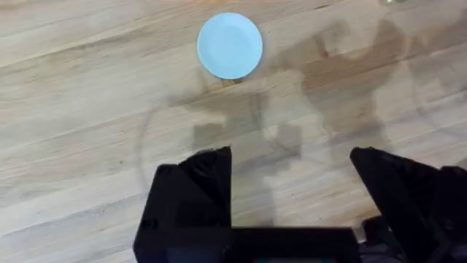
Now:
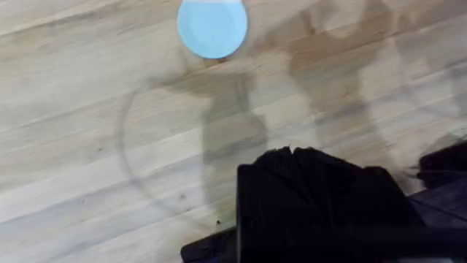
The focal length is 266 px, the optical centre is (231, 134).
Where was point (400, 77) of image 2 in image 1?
[415, 99]
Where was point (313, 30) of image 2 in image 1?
[326, 53]
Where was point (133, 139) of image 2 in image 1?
[151, 153]
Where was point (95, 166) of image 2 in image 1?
[115, 179]
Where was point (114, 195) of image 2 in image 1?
[131, 207]
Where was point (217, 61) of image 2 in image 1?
[234, 81]
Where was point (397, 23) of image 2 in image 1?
[410, 47]
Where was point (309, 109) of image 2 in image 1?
[323, 129]
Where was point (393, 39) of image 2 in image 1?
[406, 62]
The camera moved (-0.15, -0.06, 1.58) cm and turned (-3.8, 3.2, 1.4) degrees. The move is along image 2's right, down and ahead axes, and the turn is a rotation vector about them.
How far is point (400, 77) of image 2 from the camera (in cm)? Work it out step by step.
Same point in image 1: (415, 99)
Lens distortion: small
Corrected for the turn = (415, 99) rotated by (3.8, -3.2, -1.4) degrees = (395, 78)
Shift in x = 395 - 400 = -5 px, too small to triangulate
Estimated depth ≈ 50.1 cm
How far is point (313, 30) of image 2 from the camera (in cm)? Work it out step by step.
Same point in image 1: (326, 53)
Lens distortion: small
Corrected for the turn = (326, 53) rotated by (3.8, -3.2, -1.4) degrees = (309, 33)
Shift in x = 309 - 313 = -4 px, too small to triangulate
Estimated depth ≈ 46.9 cm
